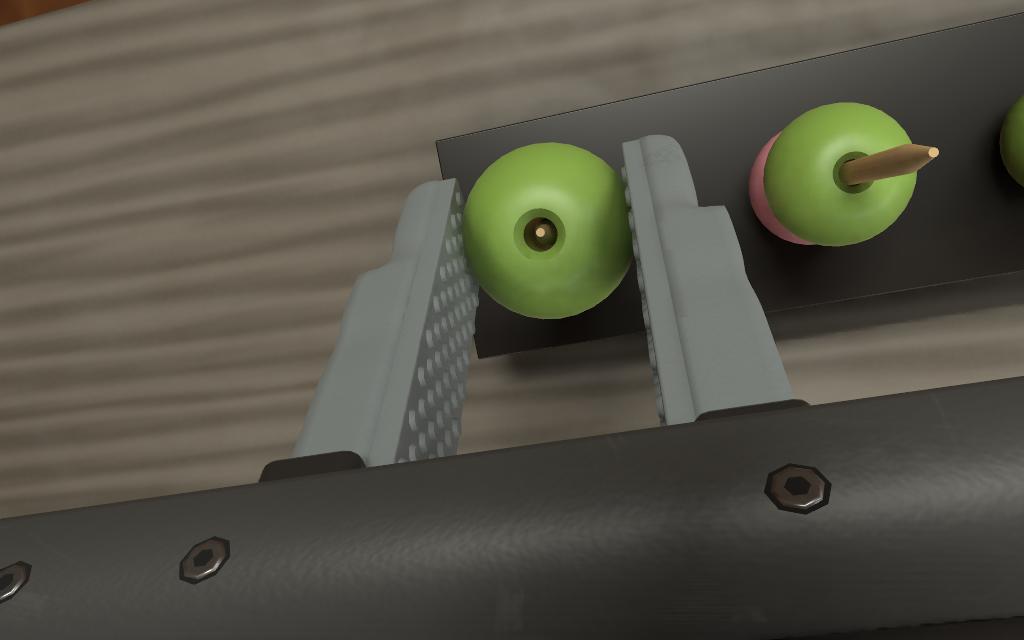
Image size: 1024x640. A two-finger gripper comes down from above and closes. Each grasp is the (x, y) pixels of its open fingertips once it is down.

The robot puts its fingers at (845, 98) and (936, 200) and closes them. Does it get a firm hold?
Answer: Yes

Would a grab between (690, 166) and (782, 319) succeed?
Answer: No

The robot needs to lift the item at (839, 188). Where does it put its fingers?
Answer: [[797, 279], [952, 41]]

